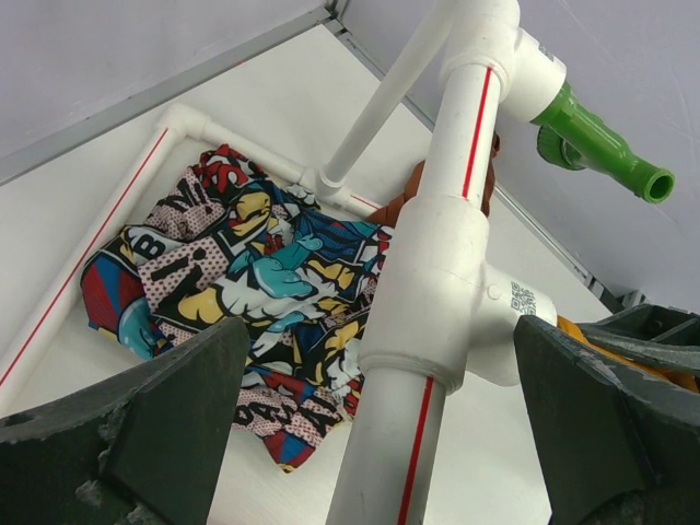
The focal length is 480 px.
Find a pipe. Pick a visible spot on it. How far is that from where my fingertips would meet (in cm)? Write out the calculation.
Where the fingertips would meet: at (378, 323), depth: about 14.9 cm
Pipe: at (383, 481), depth: about 12.6 cm
Forward = object depth - fingertip depth = 12.6 - 14.9 = -2.3 cm
Right of the fingertips: about 0.2 cm
Down from the fingertips: about 3.9 cm
Distance = sqrt(forward^2 + right^2 + down^2) = sqrt((-2.3)^2 + 0.2^2 + 3.9^2) = 4.5 cm
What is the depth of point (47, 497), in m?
0.061
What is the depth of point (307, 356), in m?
0.493
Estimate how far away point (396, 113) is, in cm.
74.2
